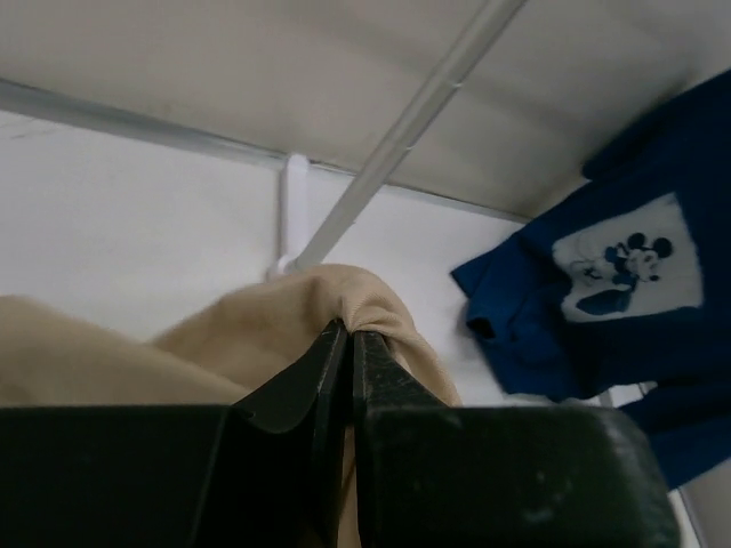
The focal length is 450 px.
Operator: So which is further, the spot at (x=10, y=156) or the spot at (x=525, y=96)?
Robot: spot at (x=525, y=96)
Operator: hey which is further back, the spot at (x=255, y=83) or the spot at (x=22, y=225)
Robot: spot at (x=255, y=83)
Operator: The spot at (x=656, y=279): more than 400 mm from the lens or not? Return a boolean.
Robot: True
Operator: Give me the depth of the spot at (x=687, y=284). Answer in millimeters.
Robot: 556
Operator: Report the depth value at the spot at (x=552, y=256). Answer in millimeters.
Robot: 712
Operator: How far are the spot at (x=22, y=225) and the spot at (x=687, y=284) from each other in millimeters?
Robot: 755
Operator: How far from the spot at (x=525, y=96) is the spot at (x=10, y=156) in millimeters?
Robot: 623
